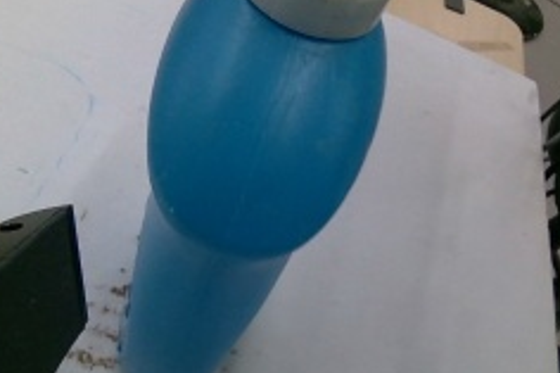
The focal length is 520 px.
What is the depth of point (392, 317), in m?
0.279
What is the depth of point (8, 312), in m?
0.076
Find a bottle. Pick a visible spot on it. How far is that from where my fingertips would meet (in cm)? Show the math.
Where the fingertips would meet: pixel (321, 248), depth ≈ 11.4 cm
Bottle: pixel (271, 65), depth ≈ 10.1 cm
Ahead = object depth - fingertip depth = 10.1 - 11.4 = -1.3 cm
Right of the fingertips ≈ -1.1 cm
Down from the fingertips ≈ -3.7 cm
Total distance = √(ahead² + right² + down²) = √((-1.3)² + (-1.1)² + (-3.7)²) = 4.1 cm
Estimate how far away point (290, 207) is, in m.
0.107
